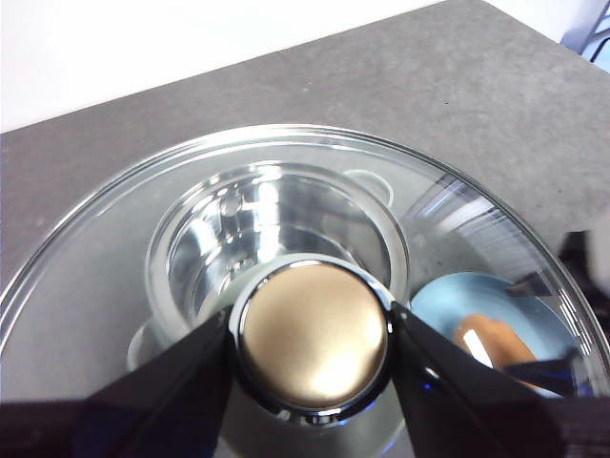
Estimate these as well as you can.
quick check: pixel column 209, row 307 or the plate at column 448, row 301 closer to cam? pixel column 209, row 307
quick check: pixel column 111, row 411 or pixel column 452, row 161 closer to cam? pixel column 111, row 411
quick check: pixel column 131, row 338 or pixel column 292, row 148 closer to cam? pixel column 292, row 148
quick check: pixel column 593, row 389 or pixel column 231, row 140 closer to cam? pixel column 593, row 389
